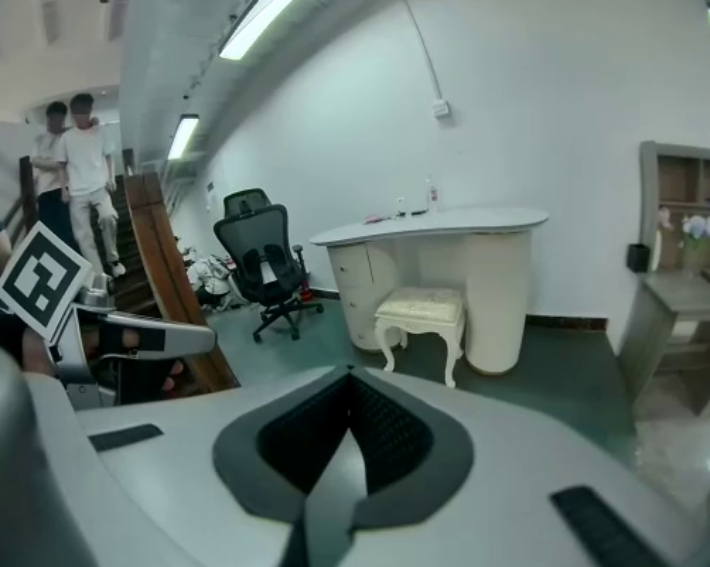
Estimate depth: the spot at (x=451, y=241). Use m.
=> 1.15 m
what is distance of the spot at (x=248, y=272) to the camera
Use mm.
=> 1433 mm
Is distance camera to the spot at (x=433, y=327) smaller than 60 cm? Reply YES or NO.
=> NO
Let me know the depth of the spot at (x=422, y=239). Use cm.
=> 126 cm
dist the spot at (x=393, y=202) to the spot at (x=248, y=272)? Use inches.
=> 44 in
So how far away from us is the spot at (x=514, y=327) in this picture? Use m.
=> 0.78 m
